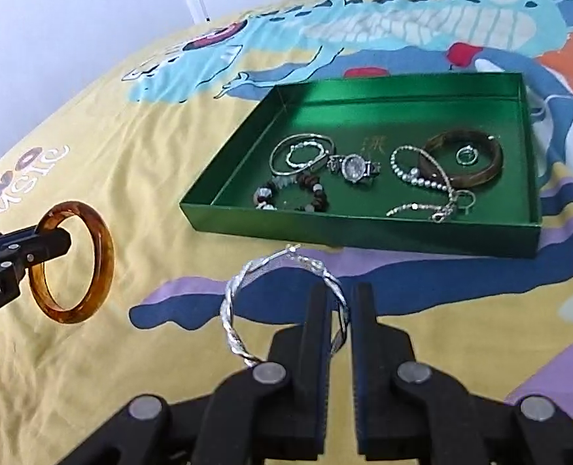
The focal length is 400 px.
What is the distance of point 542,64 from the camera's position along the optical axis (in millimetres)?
347

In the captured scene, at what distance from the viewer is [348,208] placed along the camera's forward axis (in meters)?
0.33

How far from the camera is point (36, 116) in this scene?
164.9cm

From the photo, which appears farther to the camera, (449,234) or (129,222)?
(129,222)

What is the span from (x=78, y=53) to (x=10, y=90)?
0.45 m

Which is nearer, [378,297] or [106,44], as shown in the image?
[378,297]

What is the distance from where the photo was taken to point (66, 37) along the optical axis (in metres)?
1.69

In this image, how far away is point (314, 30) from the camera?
706 mm

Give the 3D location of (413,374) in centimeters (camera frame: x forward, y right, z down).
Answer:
(7.3, 2.4, 2.8)

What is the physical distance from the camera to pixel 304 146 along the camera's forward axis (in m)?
0.42

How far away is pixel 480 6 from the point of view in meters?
0.57

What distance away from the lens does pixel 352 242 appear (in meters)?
0.30

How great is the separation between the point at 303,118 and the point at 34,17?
1.88 metres

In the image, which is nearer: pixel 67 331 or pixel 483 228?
pixel 483 228

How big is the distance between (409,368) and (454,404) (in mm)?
13

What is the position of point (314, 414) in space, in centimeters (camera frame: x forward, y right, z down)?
(7.0, 0.4, 3.4)

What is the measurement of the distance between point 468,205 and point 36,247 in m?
0.31
